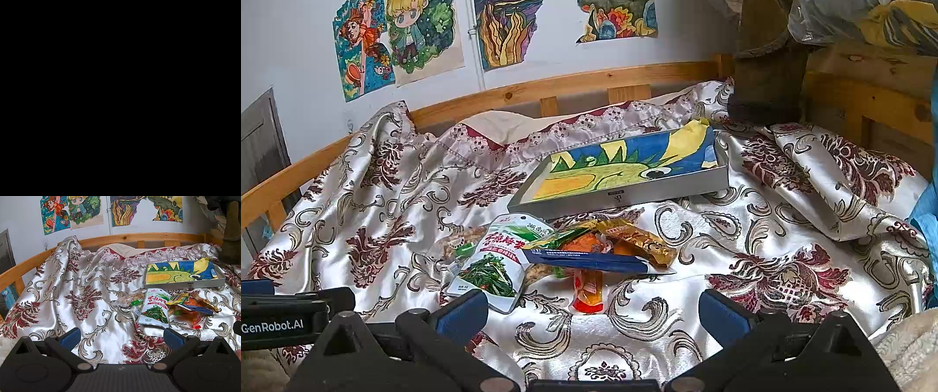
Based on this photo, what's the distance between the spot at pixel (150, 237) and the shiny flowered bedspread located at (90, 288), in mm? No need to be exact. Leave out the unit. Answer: 569
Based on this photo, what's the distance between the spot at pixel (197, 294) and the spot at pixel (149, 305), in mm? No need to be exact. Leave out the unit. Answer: 211
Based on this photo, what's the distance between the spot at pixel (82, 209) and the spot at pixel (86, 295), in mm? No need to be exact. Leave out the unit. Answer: 705
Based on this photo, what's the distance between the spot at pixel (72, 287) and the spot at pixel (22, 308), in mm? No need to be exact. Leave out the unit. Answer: 241
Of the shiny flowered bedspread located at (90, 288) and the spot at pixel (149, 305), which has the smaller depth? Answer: spot at pixel (149, 305)
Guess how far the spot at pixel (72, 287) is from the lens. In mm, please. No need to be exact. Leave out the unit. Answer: 511
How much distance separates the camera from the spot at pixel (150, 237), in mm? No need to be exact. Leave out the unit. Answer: 807
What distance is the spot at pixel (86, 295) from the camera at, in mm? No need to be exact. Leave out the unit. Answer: 483
